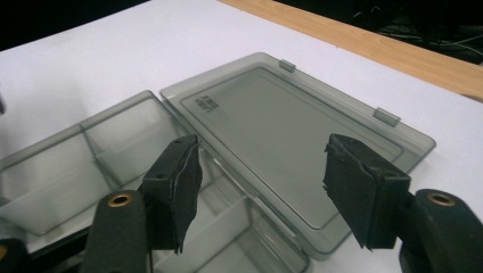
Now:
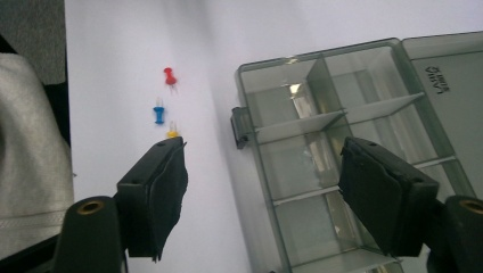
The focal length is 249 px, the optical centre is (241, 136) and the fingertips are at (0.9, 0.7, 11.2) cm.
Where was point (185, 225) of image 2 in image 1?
out of view
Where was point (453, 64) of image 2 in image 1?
[219, 89]
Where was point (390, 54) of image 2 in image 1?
[156, 103]
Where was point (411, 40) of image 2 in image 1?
[172, 87]
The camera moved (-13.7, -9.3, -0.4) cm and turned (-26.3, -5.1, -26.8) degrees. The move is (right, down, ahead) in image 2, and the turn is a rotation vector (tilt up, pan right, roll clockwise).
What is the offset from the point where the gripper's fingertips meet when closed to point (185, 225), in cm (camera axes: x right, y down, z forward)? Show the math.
Match in image 1: out of view, so can't triangulate
Estimated depth ≈ 18.5 cm
Right of the camera = (x − centre x) × depth / focal length = (185 − 241) × 18.5 / 249 = -4.2 cm
Down from the camera = (y − centre y) × depth / focal length = (225 − 136) × 18.5 / 249 = 6.6 cm
From the fingertips = (right, down, depth) − fingertips = (-4.2, 6.6, 18.5) − (0.9, 0.7, 11.2) = (-5.1, 5.9, 7.3) cm
Between the fingers? no
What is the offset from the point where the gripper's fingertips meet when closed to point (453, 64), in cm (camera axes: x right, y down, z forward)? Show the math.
Match in image 1: (219, 89)
Lens distortion: small
Without the rotation = (219, 89) rotated by (26.3, 5.1, 26.8) degrees = (298, -48)
Shift in x = 298 − 453 = -155 px
Pixels from centre = 298 − 241 = 57 px
Depth = (focal length × move right − pixels from centre × move ahead) / shift = (249 × (-13.7) − 57 × (-0.4)) / (-155) = (-3411.3 − (-22.8)) / (-155) = -3388.5 / (-155) = 21.9 cm
Right of the camera ≈ 19.0 cm
Down from the camera ≈ -6.4 cm
From the fingertips = (right, down, depth) − fingertips = (19.0, -6.4, 21.9) − (0.9, 0.7, 11.2) = (18.1, -7.1, 10.7) cm
Between the fingers? no
